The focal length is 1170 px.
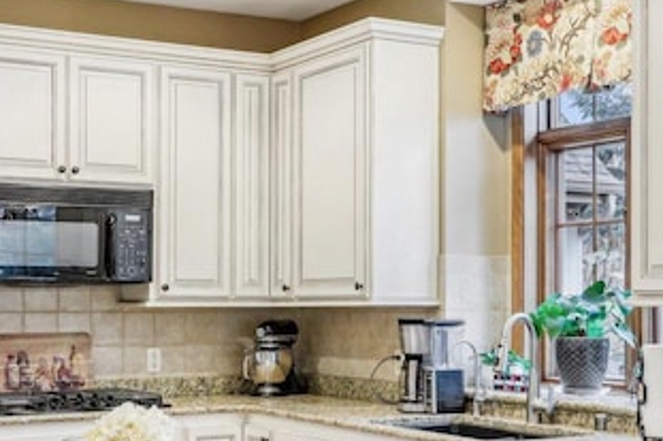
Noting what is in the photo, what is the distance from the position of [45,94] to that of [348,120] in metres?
1.22

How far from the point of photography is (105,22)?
5.20m

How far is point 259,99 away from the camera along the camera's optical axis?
5.23 metres

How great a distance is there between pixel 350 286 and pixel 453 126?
0.76m

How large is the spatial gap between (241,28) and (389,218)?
147 cm

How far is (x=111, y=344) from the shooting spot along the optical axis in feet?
16.8

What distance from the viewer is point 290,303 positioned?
508cm

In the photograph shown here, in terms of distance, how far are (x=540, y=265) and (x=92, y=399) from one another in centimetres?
187

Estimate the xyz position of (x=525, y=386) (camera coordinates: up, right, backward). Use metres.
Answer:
(-0.62, 0.72, -4.35)

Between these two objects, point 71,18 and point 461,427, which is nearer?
point 461,427

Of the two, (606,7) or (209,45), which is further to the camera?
(209,45)

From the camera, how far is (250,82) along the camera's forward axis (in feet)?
17.1

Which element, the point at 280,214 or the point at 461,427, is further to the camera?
the point at 280,214

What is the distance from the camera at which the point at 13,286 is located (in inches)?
187

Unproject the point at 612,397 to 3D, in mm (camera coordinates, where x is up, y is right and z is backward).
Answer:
(-613, 972, -4054)

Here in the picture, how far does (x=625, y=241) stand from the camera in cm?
425

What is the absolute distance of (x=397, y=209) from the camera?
15.2 feet

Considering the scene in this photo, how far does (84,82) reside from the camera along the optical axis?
479 centimetres

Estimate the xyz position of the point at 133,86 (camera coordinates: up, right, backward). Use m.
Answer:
(0.56, -0.83, -4.90)

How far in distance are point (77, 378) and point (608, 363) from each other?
226cm

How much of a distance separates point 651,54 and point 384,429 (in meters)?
1.49
